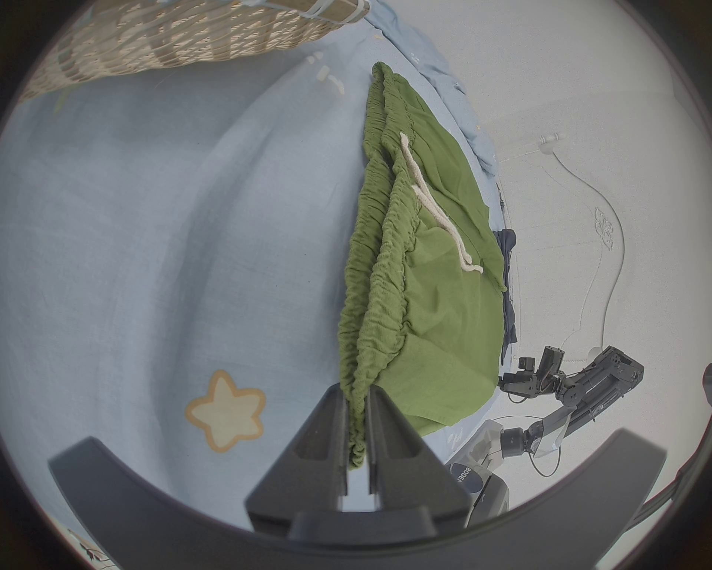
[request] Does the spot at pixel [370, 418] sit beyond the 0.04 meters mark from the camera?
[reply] yep
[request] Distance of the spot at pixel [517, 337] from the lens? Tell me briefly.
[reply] 0.729 meters.
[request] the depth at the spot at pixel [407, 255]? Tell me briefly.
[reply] It's about 0.117 meters away.
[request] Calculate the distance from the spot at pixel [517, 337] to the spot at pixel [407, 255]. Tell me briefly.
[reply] My estimate is 0.995 meters.
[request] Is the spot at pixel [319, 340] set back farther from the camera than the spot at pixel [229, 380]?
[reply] yep
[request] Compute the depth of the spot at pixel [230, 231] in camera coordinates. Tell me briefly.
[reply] Somewhere near 0.072 meters.
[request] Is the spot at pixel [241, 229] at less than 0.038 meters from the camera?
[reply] nope
